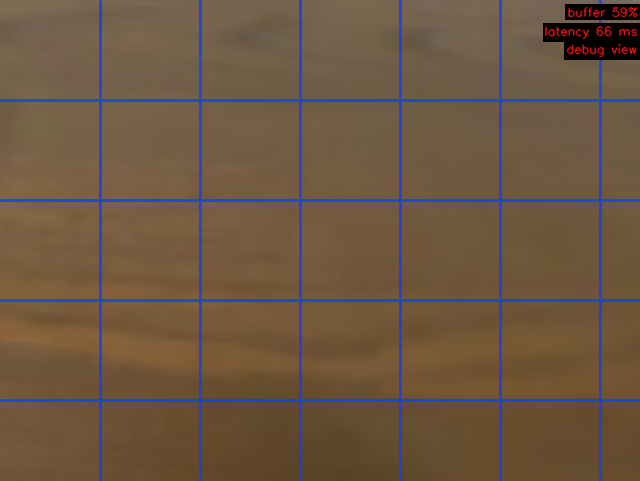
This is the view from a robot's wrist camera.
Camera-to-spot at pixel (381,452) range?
30.7 cm.

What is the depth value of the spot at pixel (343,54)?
52.2 cm.

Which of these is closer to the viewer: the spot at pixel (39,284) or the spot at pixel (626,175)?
The spot at pixel (39,284).

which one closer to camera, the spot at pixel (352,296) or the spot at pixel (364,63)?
The spot at pixel (352,296).

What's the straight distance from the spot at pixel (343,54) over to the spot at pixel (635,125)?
14.9 cm.

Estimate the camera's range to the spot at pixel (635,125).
49.9 cm.

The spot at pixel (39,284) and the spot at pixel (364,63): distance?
23.6 cm.

